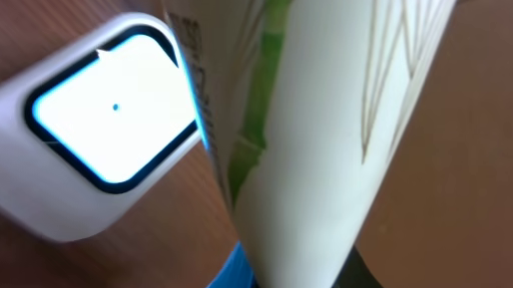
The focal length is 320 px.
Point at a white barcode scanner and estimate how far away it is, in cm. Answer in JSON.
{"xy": [88, 127], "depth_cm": 16.9}
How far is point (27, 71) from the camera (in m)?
0.16
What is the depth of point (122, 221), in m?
0.24
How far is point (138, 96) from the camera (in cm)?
18.5
